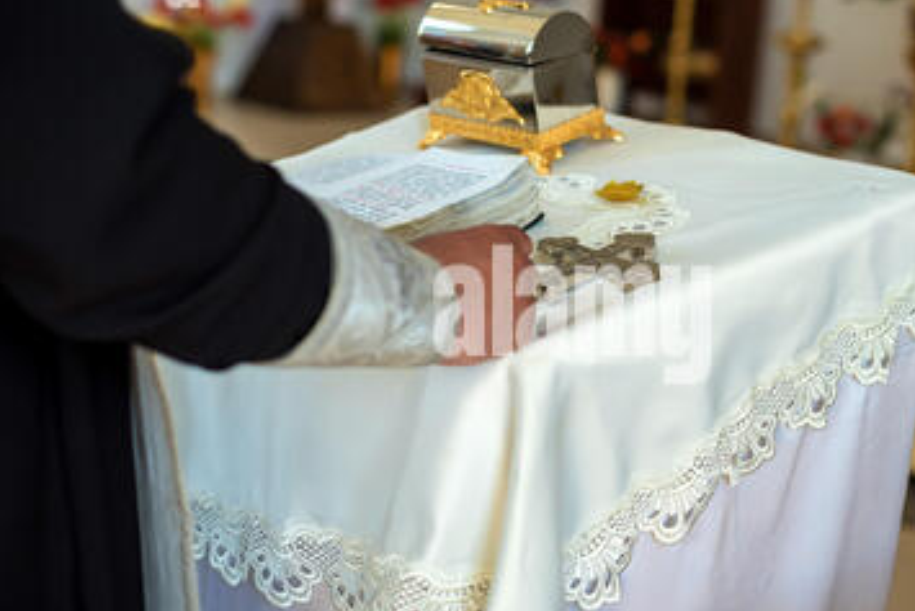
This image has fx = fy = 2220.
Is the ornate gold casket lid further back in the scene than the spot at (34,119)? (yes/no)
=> Yes.
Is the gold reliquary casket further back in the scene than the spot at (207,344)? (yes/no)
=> Yes.
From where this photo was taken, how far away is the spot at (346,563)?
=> 1.79m.
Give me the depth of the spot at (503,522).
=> 1.67m.
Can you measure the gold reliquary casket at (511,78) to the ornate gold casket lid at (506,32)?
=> 0.05m.
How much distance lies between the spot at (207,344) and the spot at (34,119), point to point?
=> 0.19m.
